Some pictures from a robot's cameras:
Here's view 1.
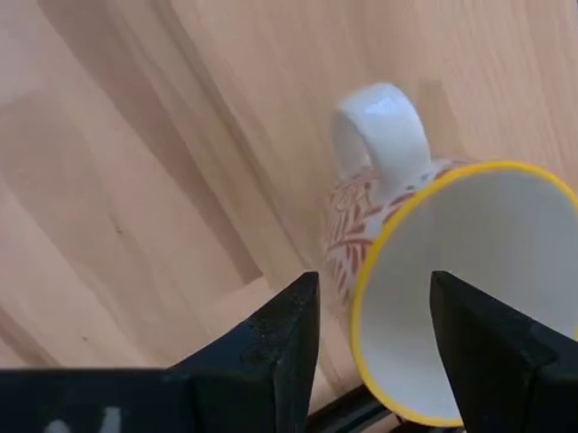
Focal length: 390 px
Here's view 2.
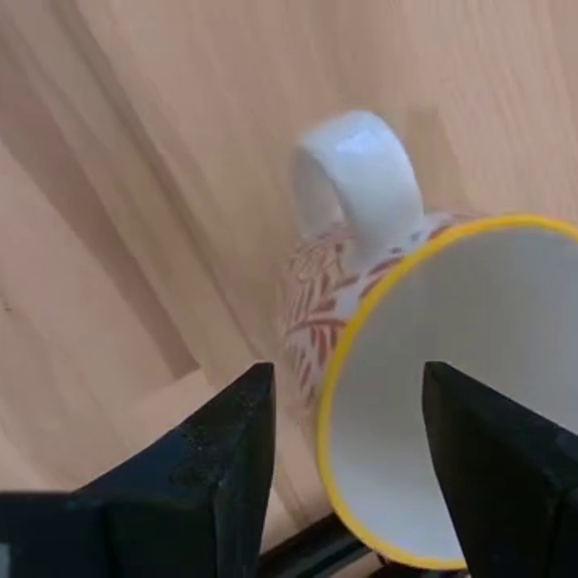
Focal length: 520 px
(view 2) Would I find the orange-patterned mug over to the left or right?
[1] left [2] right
[2] right
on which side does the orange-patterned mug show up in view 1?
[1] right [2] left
[1] right
